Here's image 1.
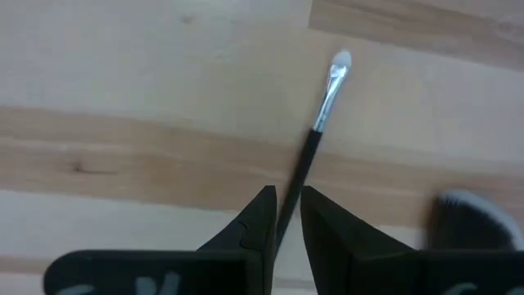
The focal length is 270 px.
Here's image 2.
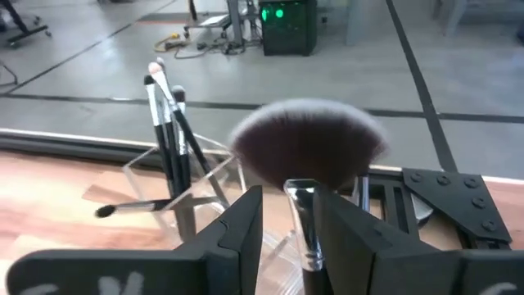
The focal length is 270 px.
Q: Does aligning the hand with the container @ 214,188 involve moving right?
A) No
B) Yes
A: A
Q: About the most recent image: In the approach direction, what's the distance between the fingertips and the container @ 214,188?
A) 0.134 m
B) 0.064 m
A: B
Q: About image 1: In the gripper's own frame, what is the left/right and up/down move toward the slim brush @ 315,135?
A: Right by 0.015 m / up by 0.016 m
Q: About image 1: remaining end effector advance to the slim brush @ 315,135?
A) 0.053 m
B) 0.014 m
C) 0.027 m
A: C
